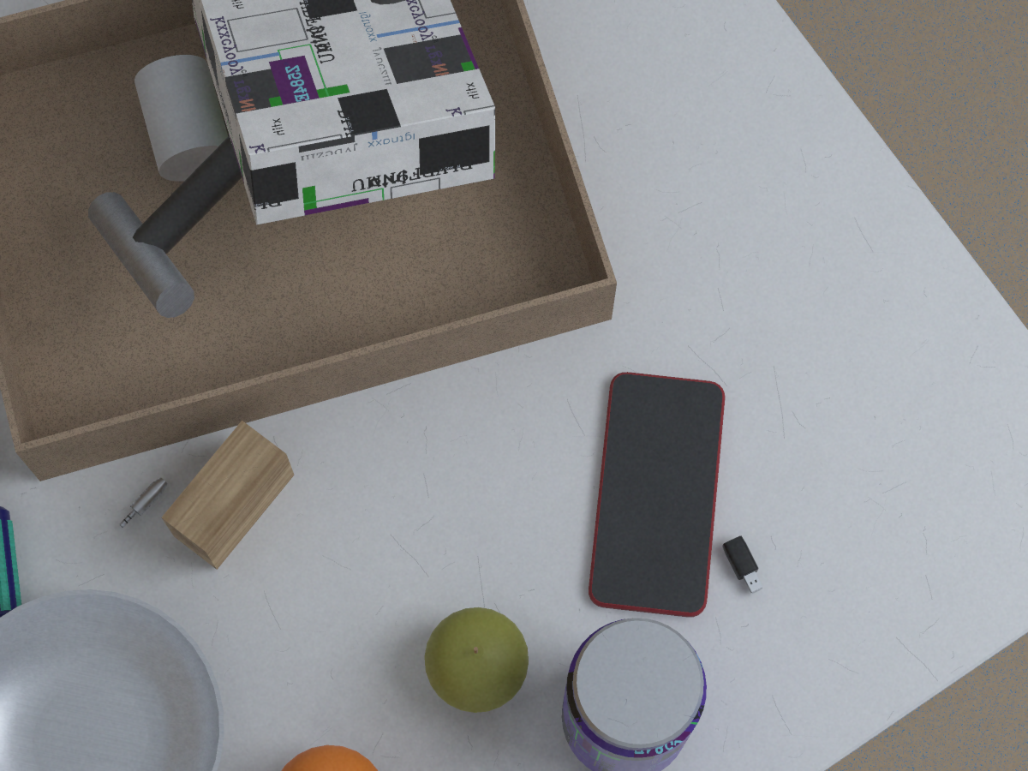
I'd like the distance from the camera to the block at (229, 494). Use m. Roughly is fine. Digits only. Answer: 1.4
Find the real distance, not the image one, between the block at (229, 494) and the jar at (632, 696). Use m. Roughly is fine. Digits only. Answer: 0.3
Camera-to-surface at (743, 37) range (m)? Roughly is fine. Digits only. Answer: 1.5
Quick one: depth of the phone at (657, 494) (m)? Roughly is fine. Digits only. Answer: 1.4
